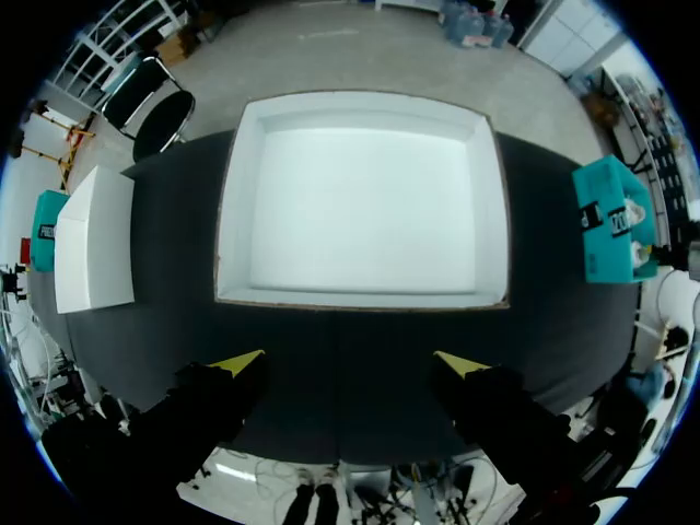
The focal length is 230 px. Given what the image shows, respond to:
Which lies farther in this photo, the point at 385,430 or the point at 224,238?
the point at 385,430

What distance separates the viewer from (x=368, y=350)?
0.349 m

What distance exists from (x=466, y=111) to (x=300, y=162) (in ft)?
0.922

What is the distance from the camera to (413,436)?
348 mm

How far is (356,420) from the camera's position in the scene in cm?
34.8

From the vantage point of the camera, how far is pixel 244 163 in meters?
0.289

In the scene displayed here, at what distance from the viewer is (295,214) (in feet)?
1.143

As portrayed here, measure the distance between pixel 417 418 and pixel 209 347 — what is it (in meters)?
0.403

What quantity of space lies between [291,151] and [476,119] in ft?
1.023

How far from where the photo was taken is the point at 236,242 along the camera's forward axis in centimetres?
29.5

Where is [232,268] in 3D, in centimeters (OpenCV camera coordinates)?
(-16.3, -0.1, 28.5)

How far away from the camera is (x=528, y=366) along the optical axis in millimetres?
347

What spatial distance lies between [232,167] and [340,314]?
0.265 m

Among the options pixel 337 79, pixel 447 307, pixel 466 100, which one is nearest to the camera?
pixel 447 307

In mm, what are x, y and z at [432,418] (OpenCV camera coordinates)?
(151, 280, 348)

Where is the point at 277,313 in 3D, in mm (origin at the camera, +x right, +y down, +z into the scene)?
(-119, 71, 350)

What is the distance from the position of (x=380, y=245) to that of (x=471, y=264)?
0.159m

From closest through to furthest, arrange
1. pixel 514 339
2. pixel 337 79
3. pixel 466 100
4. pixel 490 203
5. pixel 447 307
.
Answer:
pixel 447 307 → pixel 490 203 → pixel 514 339 → pixel 337 79 → pixel 466 100

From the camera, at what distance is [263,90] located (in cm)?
69.0

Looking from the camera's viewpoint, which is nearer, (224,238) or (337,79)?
(224,238)

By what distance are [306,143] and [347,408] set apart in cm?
46.1

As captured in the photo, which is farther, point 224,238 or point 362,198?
point 362,198

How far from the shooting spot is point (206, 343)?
1.147 feet
